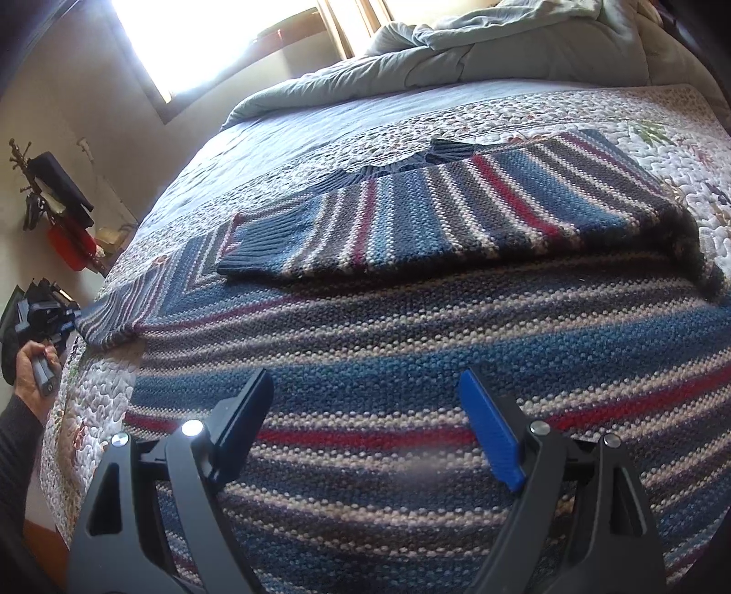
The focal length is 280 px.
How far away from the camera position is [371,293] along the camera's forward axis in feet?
0.578

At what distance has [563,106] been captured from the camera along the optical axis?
10.89 inches

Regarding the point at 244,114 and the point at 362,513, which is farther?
the point at 244,114

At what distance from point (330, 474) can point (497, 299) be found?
0.401 ft

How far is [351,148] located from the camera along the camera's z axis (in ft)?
1.331

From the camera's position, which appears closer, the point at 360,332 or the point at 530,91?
the point at 360,332

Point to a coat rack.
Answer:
[60,205]

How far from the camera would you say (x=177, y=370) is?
19.7cm

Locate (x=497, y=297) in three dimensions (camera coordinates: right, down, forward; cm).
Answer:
(6.9, -0.2, 14.0)

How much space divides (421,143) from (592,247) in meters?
0.282

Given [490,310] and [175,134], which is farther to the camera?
[175,134]

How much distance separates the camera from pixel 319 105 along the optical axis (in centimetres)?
76.4

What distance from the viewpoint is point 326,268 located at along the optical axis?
0.186 m

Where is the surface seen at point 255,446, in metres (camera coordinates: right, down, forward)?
(-0.063, 0.082, 0.134)

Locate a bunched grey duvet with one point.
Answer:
(457, 50)

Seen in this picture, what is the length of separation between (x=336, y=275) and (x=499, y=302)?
0.105m

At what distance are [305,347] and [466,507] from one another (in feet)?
0.411

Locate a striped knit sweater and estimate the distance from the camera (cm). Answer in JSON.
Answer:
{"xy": [411, 347], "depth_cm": 14.2}

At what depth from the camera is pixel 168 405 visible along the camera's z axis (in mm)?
175

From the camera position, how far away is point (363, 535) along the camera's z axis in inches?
3.46
